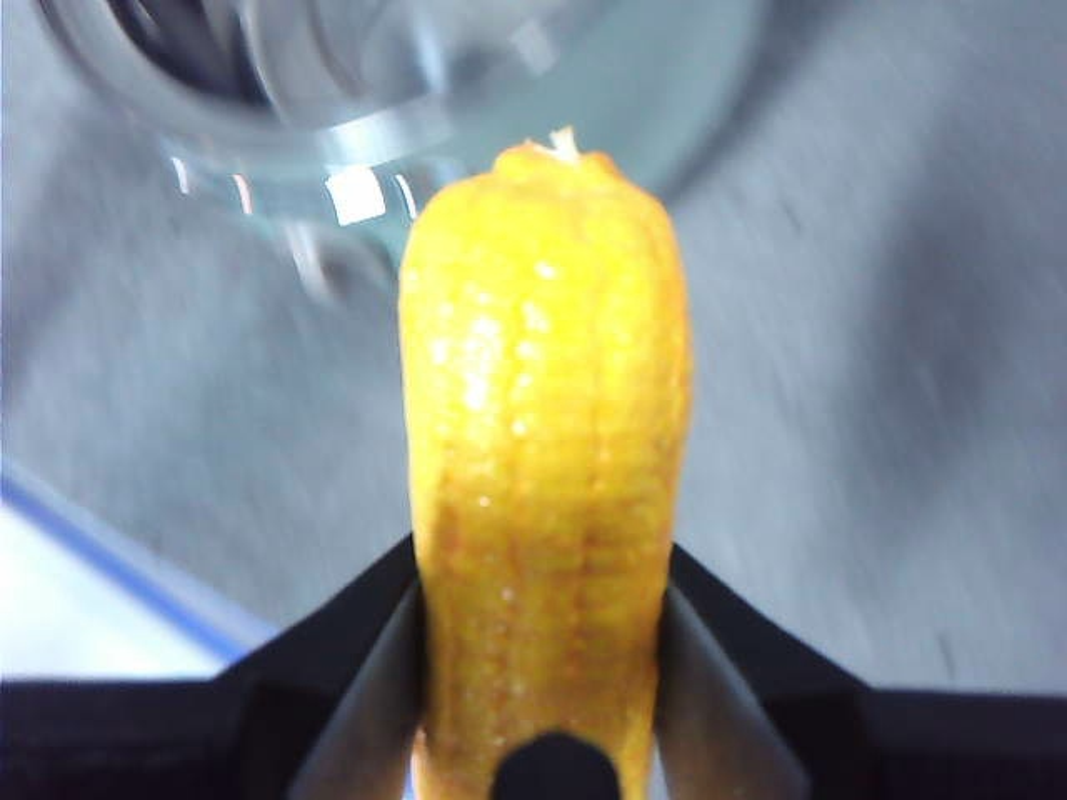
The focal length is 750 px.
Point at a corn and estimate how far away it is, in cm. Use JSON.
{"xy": [546, 484], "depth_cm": 9.0}
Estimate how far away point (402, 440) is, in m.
0.344
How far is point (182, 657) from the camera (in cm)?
36.8
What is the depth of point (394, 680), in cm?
9.7
